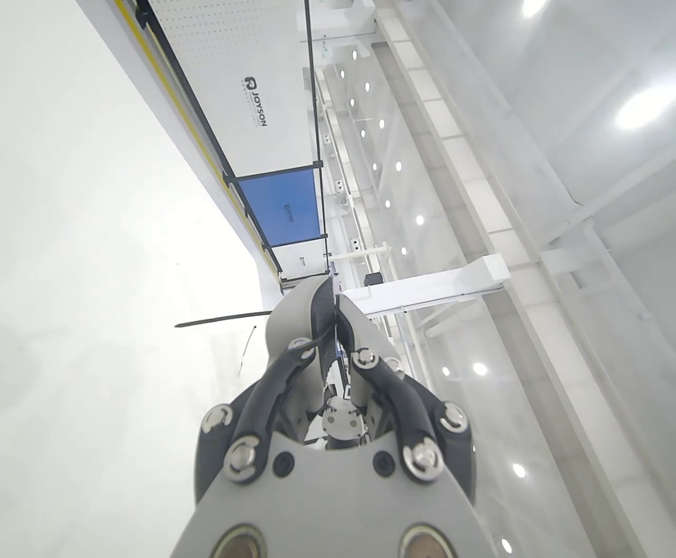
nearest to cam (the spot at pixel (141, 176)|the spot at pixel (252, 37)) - the spot at pixel (141, 176)
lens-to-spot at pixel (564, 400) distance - 239 cm
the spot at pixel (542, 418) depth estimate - 273 cm
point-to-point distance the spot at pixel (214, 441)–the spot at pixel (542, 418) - 397 cm
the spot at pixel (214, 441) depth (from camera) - 7 cm
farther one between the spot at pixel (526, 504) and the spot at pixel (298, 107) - the spot at pixel (526, 504)
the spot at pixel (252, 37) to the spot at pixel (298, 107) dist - 36 cm
